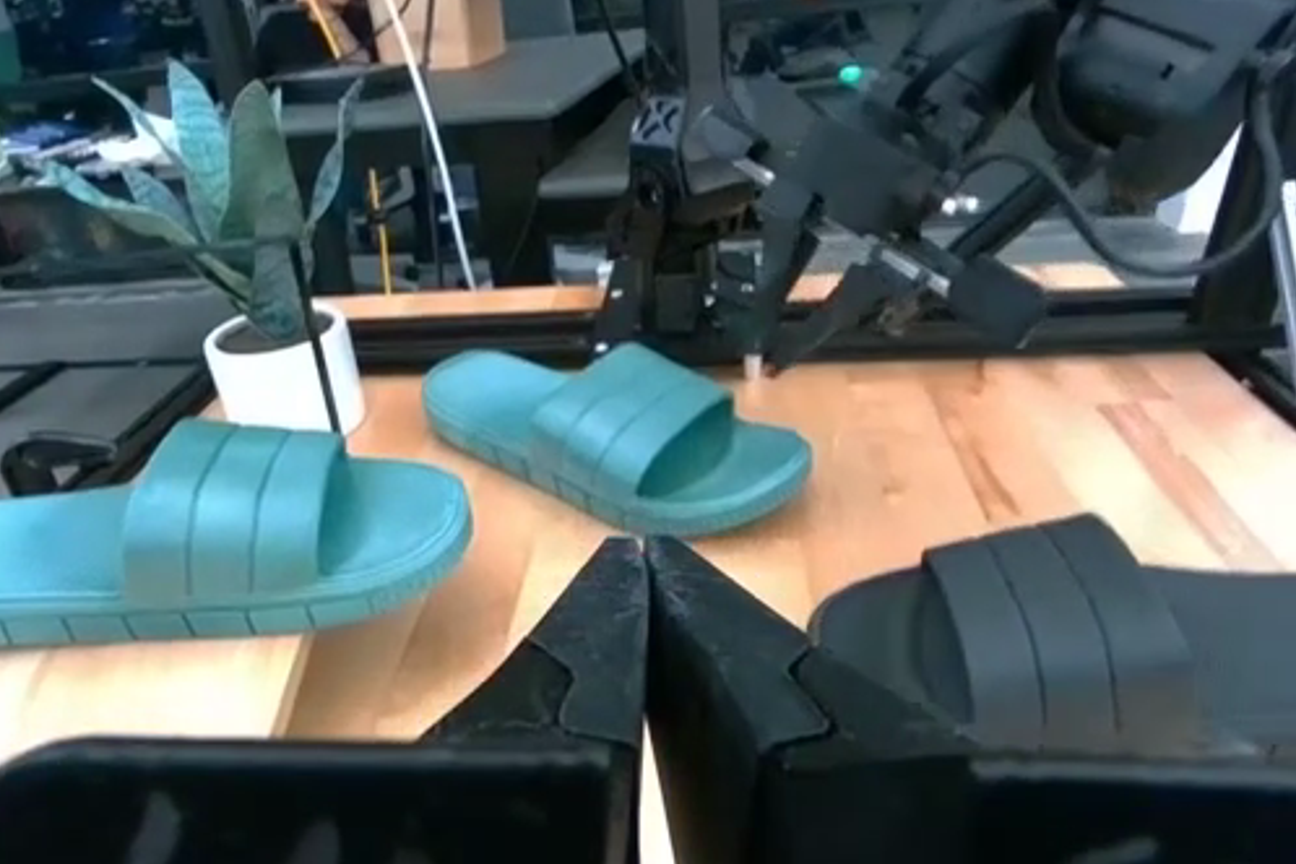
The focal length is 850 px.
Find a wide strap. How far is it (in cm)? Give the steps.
Location: (607, 422)
Opposite edges: (557, 474), (681, 367)
Size in pixels = sqrt((681 - 557)^2 + (474 - 367)^2) = 164 px
Actual size ≈ 9.9 cm
Depth = focal length * actual size / size in pixels = 850 * 9.9 / 164 = 51.3 cm
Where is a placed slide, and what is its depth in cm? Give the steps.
Location: (271, 534)
Opposite edges: (160, 445), (169, 640)
Size in pixels = sqrt((169 - 160)^2 + (640 - 445)^2) = 195 px
Actual size ≈ 7.9 cm
Depth = focal length * actual size / size in pixels = 850 * 7.9 / 195 = 34.4 cm
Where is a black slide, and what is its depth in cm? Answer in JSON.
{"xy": [1081, 651], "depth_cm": 28.7}
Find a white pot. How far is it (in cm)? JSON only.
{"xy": [266, 381], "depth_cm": 55.4}
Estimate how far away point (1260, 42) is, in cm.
31.2
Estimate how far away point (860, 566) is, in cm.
42.3
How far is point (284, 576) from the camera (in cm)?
32.6
